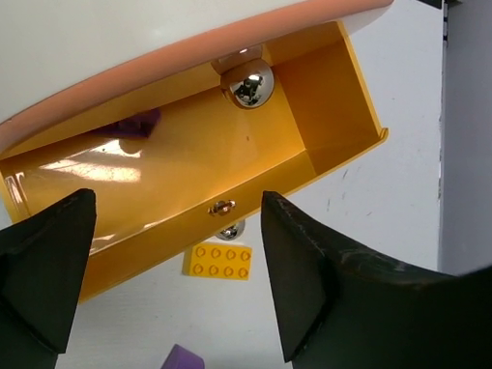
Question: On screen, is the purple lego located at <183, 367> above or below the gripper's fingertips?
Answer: below

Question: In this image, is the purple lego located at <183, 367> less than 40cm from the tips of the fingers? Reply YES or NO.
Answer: YES

